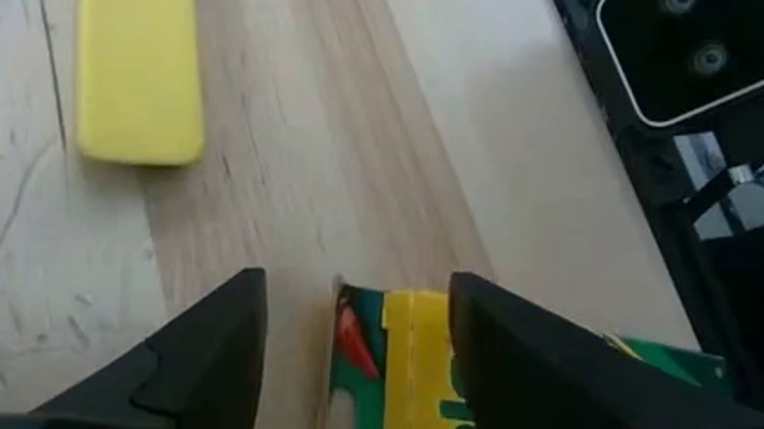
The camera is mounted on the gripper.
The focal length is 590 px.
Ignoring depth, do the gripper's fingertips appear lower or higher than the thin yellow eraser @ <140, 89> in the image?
In the image, the gripper's fingertips appear lower than the thin yellow eraser @ <140, 89>.

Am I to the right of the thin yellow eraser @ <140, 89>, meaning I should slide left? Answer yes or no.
yes

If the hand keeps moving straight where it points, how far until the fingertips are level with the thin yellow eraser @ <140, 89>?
0.008 meters from the fingertips.

